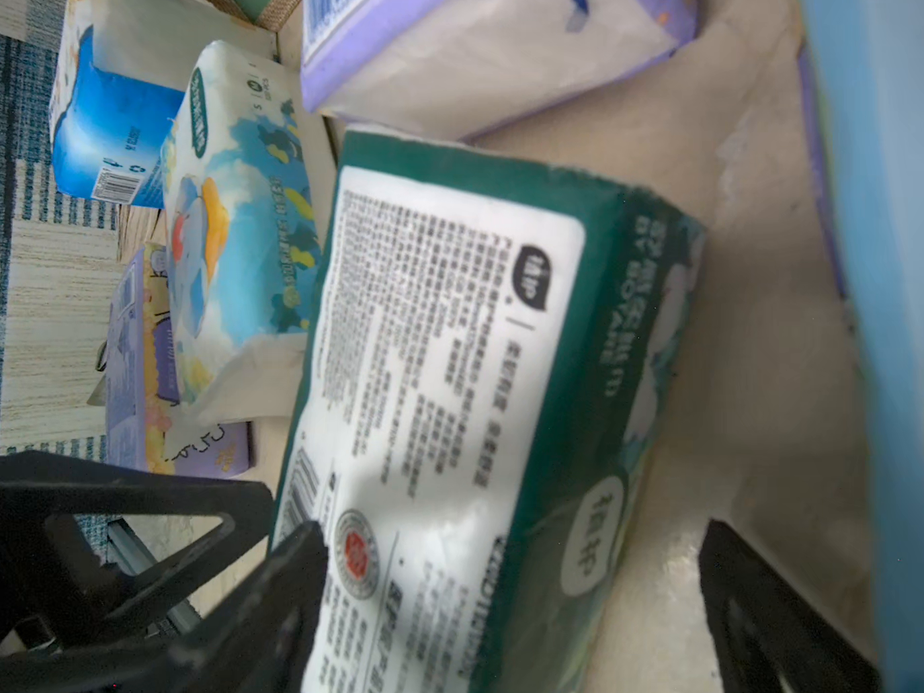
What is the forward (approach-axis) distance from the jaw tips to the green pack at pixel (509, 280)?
8 mm

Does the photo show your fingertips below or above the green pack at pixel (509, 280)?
below

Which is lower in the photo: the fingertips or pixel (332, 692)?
pixel (332, 692)

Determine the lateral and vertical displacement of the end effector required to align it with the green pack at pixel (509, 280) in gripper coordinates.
left: 1 mm, then up: 55 mm

